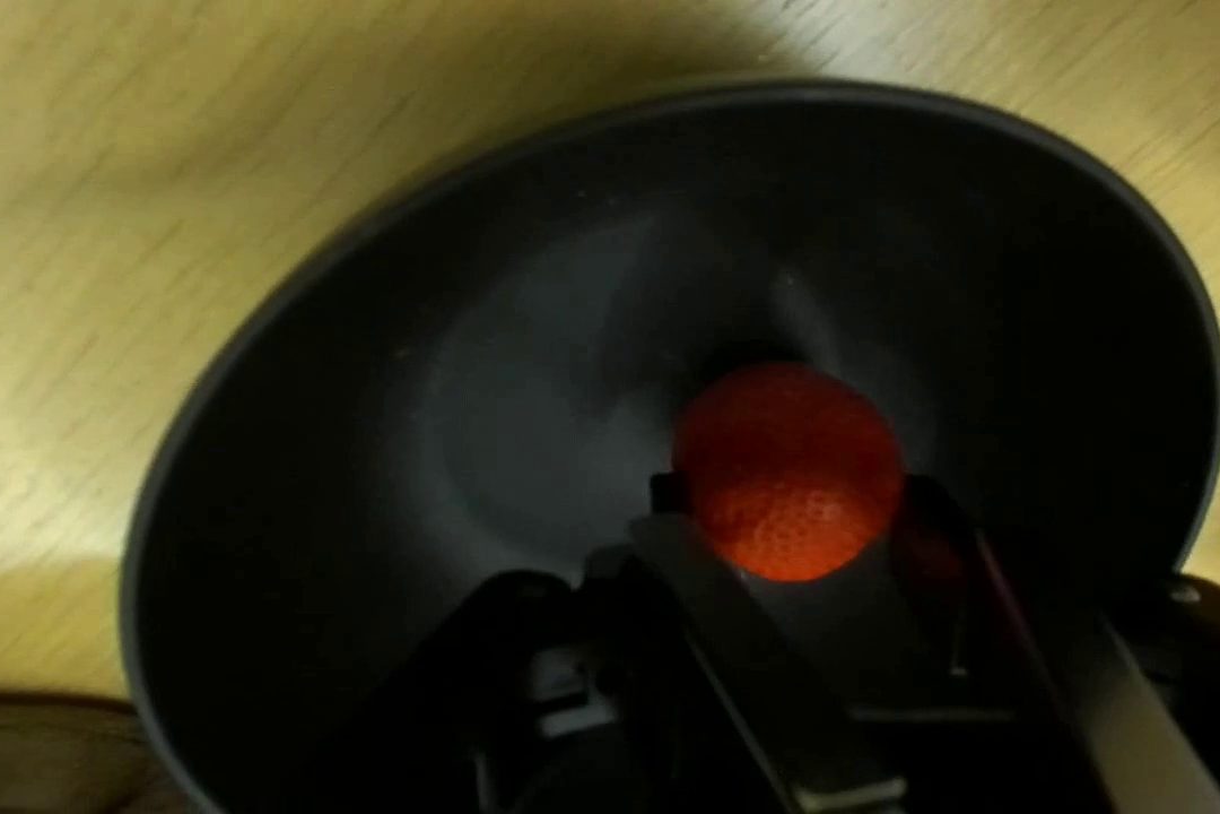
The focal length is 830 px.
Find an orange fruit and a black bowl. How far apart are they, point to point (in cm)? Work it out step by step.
Orange fruit: pixel (784, 448), depth ≈ 14.7 cm
Black bowl: pixel (864, 230), depth ≈ 15.2 cm
Difference in the image plane ≈ 4.3 cm
Depth difference = 15.2 - 14.7 = 0.5 cm
Straight-line distance = √(difference in the image plane² + depth difference²) = √(4.3² + 0.5²) = 4.3 cm
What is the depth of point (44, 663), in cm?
19.0
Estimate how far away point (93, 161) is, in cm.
13.4
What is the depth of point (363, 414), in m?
0.154
